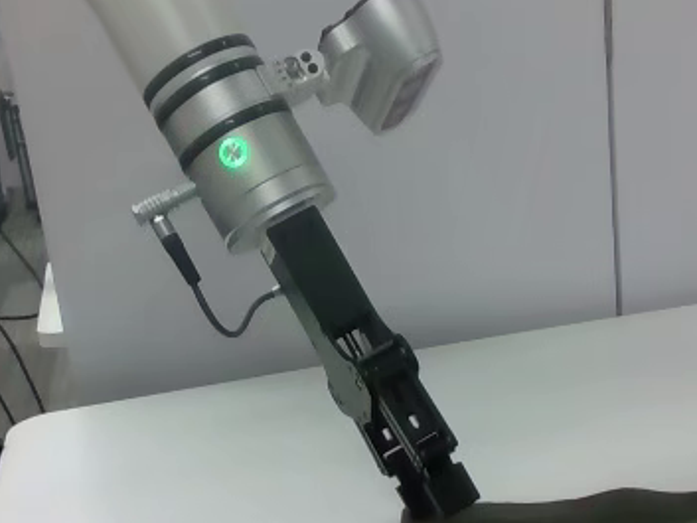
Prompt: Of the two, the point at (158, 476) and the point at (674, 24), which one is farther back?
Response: I think the point at (674, 24).

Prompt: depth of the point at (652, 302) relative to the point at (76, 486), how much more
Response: The point at (652, 302) is farther by 0.200 metres.

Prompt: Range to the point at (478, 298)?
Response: About 0.862 metres from the camera.

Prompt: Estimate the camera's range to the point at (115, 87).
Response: Estimated at 0.790 metres.

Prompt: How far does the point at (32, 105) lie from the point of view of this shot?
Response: The depth is 0.789 metres.

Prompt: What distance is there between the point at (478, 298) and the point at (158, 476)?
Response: ~0.290 metres

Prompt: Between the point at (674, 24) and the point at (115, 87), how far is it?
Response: I get 0.377 metres.

